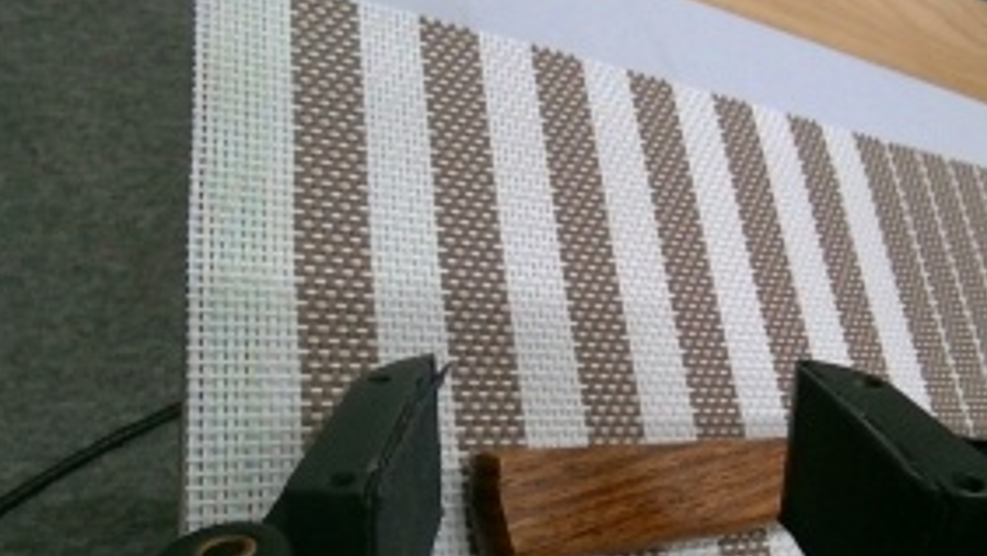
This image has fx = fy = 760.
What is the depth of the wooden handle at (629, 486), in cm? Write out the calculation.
Physical size ≈ 1.6 cm
Edge pixels: (628, 444), (632, 549)
Apparent size = √((632 − 628)² + (549 − 444)²) = 105 px
Distance from the camera = focal length × physical size / apparent size = 760 × 1.6 / 105 = 11.6 cm
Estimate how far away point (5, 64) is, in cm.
77.5
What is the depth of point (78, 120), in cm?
79.0
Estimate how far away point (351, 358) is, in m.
0.113
